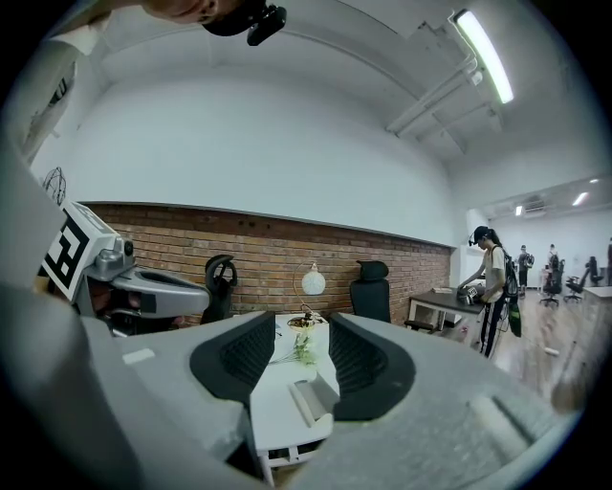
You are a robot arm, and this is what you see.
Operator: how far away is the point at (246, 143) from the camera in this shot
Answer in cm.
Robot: 88.0 centimetres
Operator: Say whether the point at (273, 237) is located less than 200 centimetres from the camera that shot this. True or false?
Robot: True
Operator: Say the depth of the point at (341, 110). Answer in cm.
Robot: 120.6 centimetres
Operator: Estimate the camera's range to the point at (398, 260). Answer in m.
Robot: 1.384 metres
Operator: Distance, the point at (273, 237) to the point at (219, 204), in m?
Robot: 0.425 metres
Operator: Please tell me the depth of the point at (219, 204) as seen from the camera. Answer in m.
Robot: 0.801 metres
